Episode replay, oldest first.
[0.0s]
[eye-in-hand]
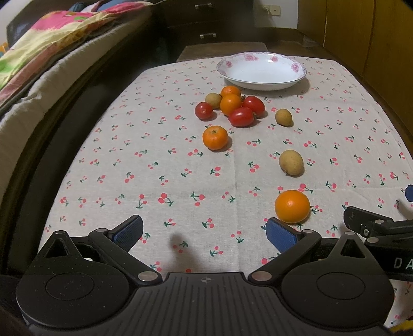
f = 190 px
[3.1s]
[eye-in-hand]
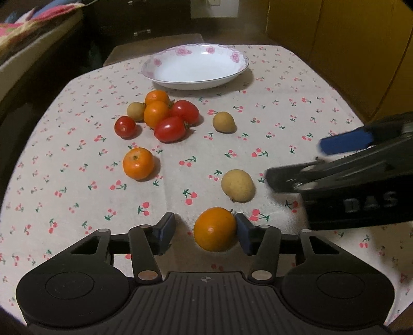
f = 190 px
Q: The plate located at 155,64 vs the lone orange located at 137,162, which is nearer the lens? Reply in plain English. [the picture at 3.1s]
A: It's the lone orange.
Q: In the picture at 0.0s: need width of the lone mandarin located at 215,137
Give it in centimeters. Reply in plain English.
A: 3 cm or so.
